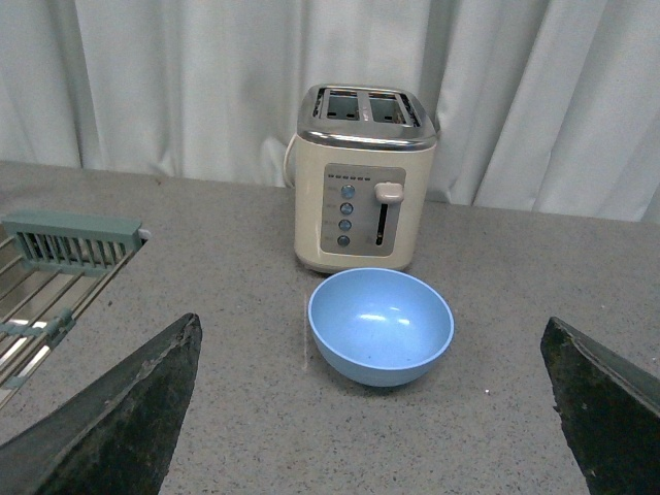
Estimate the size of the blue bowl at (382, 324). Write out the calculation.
Physical span ≈ 12.9 cm
Opposite edges: (311, 327), (453, 327)
Span in the image = 453 − 311 = 142 px
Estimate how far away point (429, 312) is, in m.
0.41
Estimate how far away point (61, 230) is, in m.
0.58
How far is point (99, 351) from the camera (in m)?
0.40
